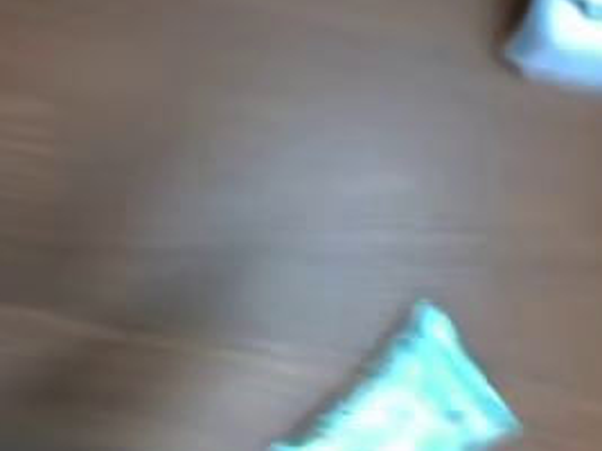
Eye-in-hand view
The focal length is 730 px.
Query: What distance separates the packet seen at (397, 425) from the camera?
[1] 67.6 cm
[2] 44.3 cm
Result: 2
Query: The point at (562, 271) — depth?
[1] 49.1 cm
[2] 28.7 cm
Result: 1
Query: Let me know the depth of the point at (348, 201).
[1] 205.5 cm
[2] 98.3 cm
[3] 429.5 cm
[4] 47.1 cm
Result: 4
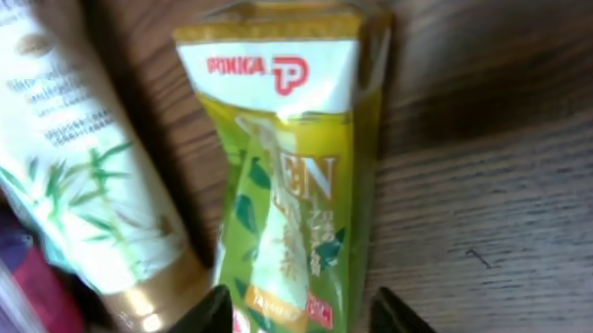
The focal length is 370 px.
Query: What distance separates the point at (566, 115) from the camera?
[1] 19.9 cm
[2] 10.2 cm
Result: 2
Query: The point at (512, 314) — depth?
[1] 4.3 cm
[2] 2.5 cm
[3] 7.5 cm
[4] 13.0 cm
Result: 4
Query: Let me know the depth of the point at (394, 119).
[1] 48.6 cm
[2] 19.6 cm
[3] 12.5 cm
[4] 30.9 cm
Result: 3
